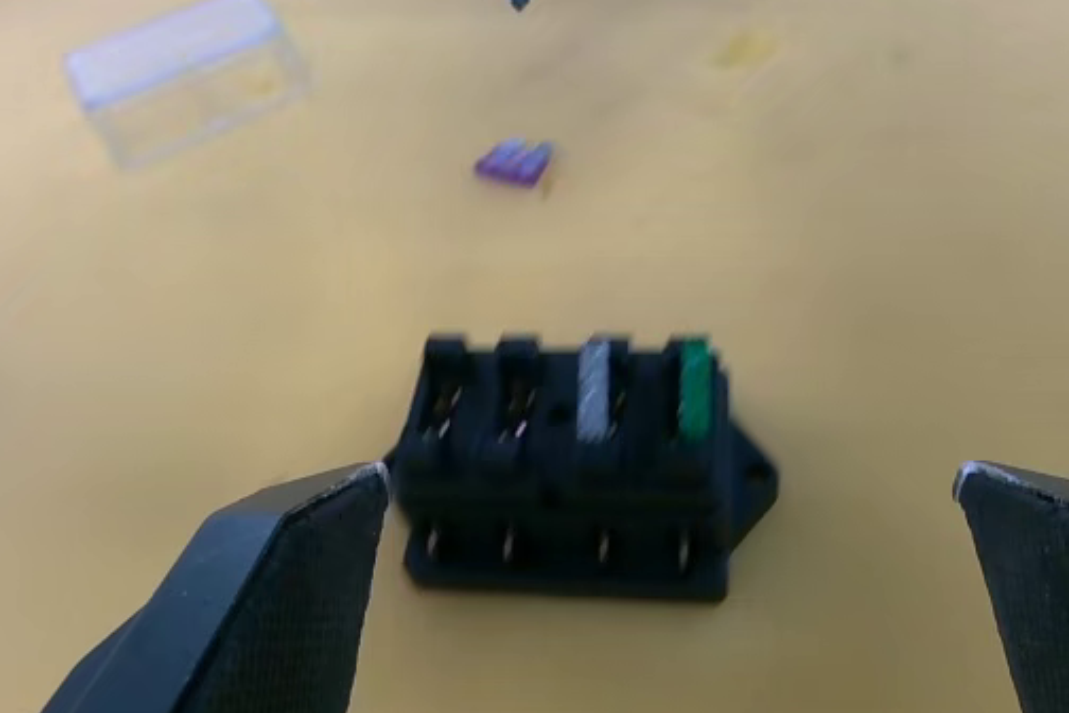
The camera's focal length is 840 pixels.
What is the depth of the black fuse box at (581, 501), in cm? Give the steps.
Real span ≈ 4.7 cm
Edges: (581, 344), (581, 593)
Apparent span = 593 - 344 = 249 px
Depth = focal length × real span / apparent span = 840 × 4.7 / 249 = 15.9 cm
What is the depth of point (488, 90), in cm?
26.8
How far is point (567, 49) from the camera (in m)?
0.276
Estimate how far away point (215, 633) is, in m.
0.061
